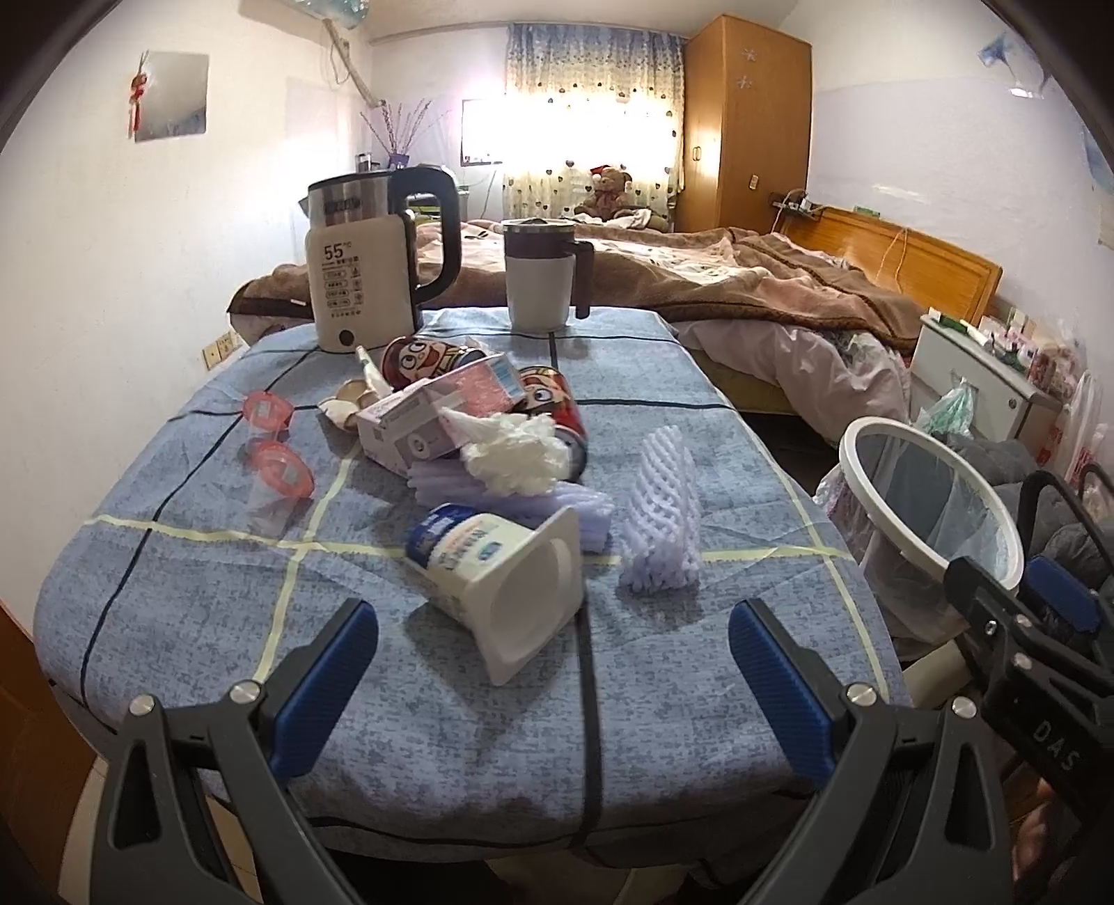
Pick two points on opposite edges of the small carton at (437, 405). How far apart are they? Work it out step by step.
Actual size ~ 3.9 cm
Opposite edges: (424, 379), (459, 448)
Size in the image = sqrt((459 - 424)**2 + (448 - 379)**2) = 77 px
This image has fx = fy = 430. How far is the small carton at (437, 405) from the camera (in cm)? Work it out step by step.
Depth = focal length * actual size / size in the image = 430 * 3.9 / 77 = 21.8 cm
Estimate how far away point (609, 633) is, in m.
0.187
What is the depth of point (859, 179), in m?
1.246
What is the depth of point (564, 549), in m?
0.177
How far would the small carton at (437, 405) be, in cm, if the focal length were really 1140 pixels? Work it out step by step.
Depth = focal length * actual size / size in the image = 1140 * 3.9 / 77 = 57.7 cm
